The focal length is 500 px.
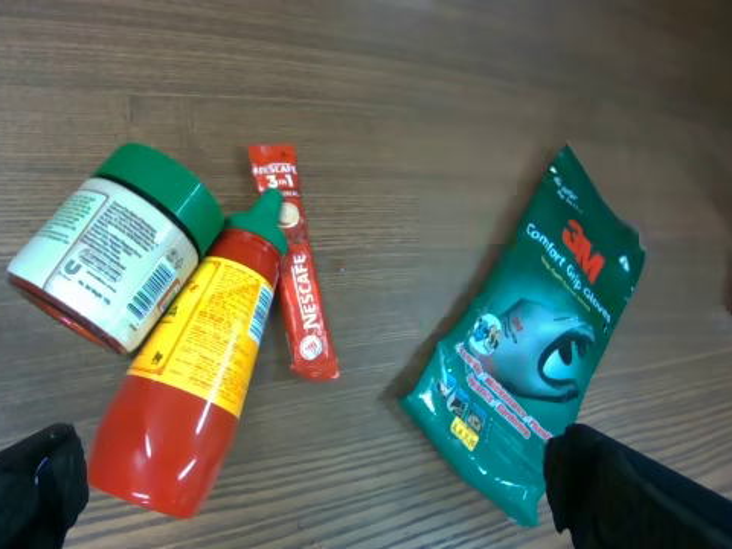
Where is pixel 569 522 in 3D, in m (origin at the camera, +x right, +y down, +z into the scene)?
(0.039, 0.048, 0.098)

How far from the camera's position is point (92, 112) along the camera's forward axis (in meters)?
0.271

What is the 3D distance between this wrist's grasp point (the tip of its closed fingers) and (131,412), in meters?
0.147

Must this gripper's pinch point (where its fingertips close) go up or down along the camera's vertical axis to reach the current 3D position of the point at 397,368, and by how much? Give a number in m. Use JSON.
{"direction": "down", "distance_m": 0.030}

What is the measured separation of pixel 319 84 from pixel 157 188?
0.180 m

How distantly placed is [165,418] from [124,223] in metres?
0.086

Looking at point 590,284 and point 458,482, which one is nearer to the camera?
point 458,482

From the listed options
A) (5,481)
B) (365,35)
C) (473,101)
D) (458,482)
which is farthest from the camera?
(473,101)

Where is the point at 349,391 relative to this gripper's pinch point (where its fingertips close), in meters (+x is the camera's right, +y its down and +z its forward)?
(-0.001, 0.041, 0.222)

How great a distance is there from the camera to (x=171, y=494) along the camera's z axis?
0.658 feet

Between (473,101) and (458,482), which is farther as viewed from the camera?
(473,101)

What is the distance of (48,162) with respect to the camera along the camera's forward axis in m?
0.254

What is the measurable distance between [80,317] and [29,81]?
0.156 metres

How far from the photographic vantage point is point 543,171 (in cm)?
45.6

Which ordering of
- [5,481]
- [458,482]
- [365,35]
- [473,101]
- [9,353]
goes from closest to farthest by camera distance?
[5,481]
[9,353]
[458,482]
[365,35]
[473,101]

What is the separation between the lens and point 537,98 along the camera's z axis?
1.555 ft

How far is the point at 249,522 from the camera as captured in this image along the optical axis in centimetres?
27.0

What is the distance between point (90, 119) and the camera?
0.885 feet

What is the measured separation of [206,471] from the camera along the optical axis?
0.700 ft

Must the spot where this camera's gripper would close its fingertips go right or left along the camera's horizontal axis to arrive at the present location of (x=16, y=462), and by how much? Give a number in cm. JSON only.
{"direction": "left", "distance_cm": 4.4}

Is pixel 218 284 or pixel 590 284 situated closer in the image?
pixel 218 284

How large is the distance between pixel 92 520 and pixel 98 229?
0.147 metres

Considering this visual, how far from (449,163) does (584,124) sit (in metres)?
0.188

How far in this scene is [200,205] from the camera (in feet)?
0.757

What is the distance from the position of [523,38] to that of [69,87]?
40.2 cm

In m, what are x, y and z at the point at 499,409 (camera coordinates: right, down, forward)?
(0.093, 0.095, 0.358)

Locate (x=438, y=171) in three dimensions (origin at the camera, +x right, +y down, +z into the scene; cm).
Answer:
(5.6, -8.1, 39.4)
